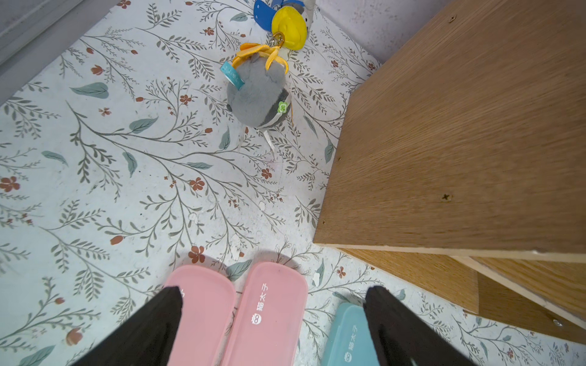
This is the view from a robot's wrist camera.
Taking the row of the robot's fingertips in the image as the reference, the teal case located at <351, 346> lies below it.
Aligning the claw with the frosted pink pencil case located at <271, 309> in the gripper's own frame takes 0.8 centimetres left and 13.0 centimetres down.
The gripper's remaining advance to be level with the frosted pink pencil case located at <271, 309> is 7.8 centimetres.
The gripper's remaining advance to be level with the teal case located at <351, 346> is 7.6 centimetres.
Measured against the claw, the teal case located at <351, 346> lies right.
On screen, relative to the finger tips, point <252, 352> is lower.
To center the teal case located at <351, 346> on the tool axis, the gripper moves 8.9 centimetres right and 19.4 centimetres down.
